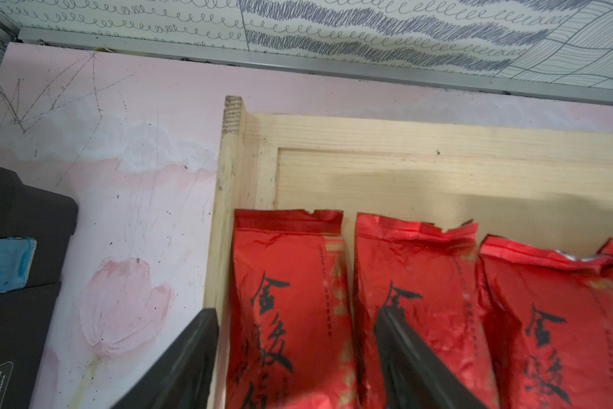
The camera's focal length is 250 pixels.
[INFO] left or right from the fingertips to the red tea bag near (x=414, y=267): right
[INFO] the red tea bag near (x=414, y=267) along-axis offset from the gripper tips (centimetres): 1.2
